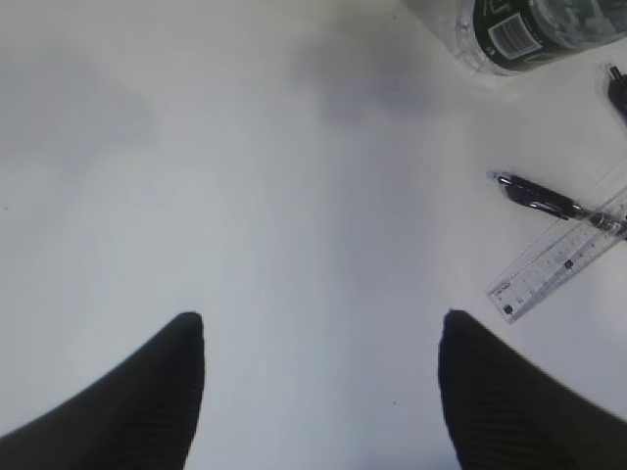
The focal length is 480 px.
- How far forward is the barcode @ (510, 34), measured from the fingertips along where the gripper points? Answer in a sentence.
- Projected onto the approach axis, the distance from the fingertips to the barcode @ (510, 34) comes to 16.6 cm.
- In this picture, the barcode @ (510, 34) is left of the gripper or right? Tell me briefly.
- The barcode @ (510, 34) is positioned to the gripper's right.
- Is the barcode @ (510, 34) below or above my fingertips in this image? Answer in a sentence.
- In the image, the barcode @ (510, 34) is above the fingertips.
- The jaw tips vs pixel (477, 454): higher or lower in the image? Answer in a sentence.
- In the image, the jaw tips appear higher than pixel (477, 454).
